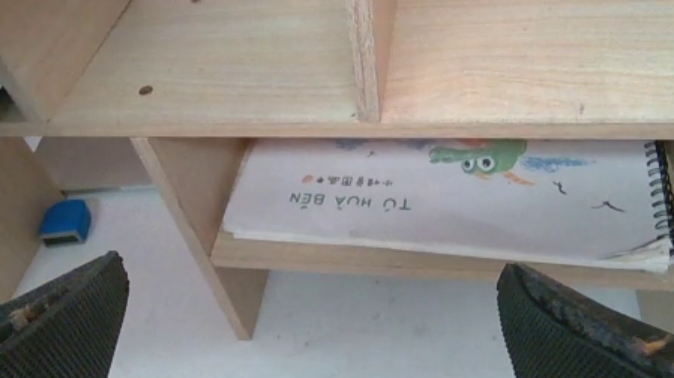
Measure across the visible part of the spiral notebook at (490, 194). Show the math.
Real span: about 28.4 cm
Edges: (239, 176), (672, 208)
Apparent span = sqrt((672 - 239)^2 + (208 - 176)^2) = 434 px
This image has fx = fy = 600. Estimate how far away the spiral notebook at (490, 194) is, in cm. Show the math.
Distance from the camera = focal length * real span / apparent span = 600 * 28.4 / 434 = 39.3 cm
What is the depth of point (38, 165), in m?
0.602
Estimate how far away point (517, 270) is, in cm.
14.0
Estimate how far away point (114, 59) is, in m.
0.362
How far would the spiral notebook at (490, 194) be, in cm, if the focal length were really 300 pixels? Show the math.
Distance from the camera = focal length * real span / apparent span = 300 * 28.4 / 434 = 19.6 cm
